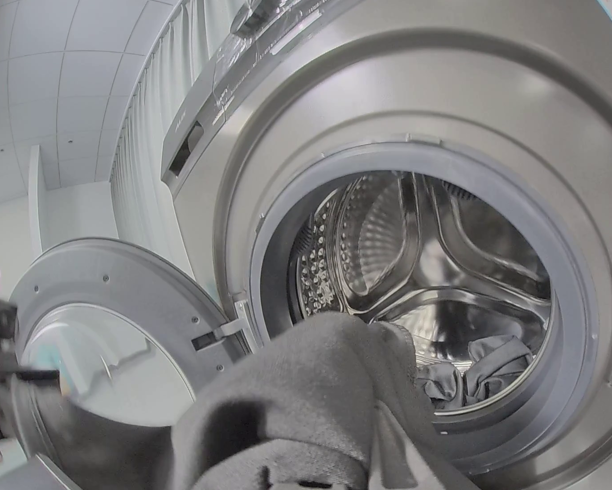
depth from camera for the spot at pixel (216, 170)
26.1 centimetres.
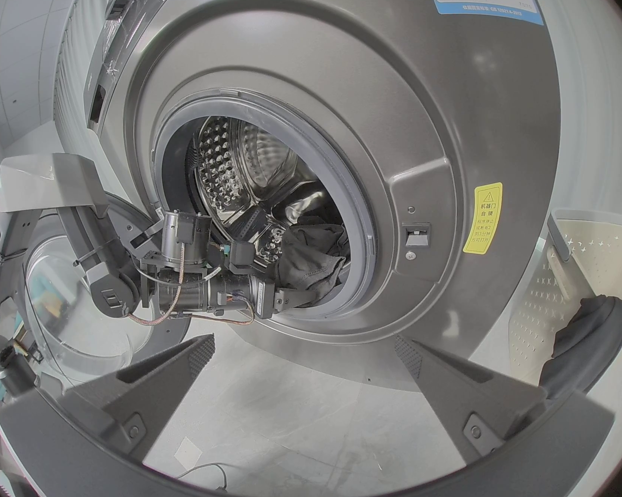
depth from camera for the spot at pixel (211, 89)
11.7 centimetres.
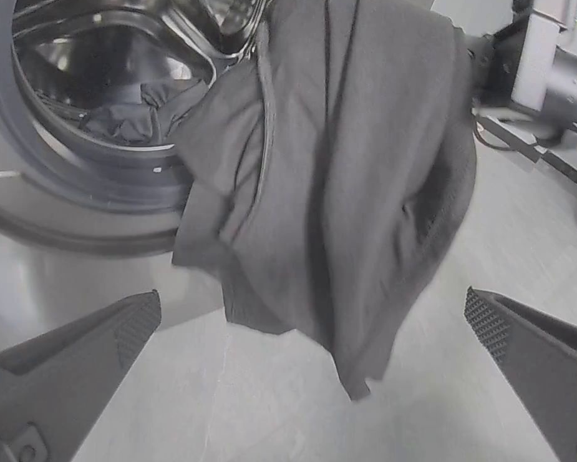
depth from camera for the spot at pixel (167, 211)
35.0 centimetres.
